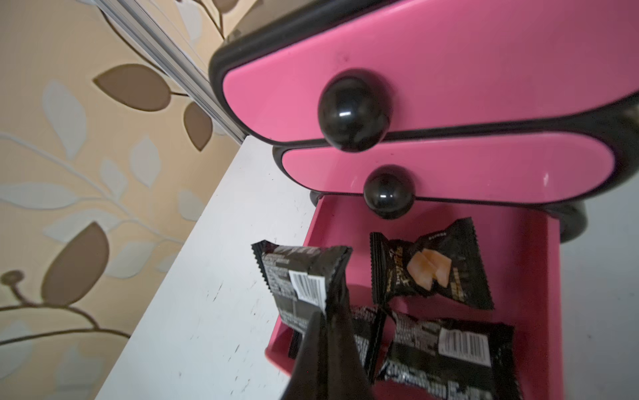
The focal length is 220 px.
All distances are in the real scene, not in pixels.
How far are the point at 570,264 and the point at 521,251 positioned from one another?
1.72 inches

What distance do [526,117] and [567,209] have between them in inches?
3.05

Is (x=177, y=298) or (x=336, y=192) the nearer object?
(x=336, y=192)

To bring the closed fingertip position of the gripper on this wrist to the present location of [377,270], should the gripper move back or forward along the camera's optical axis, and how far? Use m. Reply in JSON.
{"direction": "forward", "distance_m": 0.078}

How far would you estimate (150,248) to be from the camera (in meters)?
0.41

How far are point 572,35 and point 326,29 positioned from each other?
7.5 cm

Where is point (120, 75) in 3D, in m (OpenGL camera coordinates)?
(-0.327, 0.180, -0.358)

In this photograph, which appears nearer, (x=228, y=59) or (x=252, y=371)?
(x=228, y=59)

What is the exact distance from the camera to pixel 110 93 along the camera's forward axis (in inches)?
13.71

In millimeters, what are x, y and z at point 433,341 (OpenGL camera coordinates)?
(69, -85, -141)

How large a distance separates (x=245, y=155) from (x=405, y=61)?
404mm

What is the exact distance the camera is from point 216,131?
0.49 m

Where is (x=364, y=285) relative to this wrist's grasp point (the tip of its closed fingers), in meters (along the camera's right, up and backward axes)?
(0.033, -0.020, -0.094)

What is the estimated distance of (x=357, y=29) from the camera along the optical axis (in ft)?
0.27

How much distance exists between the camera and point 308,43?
91mm

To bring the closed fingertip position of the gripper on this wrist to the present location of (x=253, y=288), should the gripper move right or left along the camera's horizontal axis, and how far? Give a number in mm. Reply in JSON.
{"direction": "left", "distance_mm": 87}

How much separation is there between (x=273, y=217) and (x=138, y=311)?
1.031 feet

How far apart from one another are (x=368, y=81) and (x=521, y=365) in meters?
0.16

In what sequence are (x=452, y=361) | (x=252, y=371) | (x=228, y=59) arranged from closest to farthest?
(x=228, y=59)
(x=452, y=361)
(x=252, y=371)

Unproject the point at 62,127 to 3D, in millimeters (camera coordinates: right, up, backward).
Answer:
(-363, 89, -308)

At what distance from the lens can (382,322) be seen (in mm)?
159

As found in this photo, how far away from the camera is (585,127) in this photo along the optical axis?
0.266 feet

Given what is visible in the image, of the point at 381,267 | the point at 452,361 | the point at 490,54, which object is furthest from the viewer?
the point at 381,267

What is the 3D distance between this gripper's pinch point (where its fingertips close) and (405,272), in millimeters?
90

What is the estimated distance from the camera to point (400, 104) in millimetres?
98

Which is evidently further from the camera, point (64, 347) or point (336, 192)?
point (64, 347)

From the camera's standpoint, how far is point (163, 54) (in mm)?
378
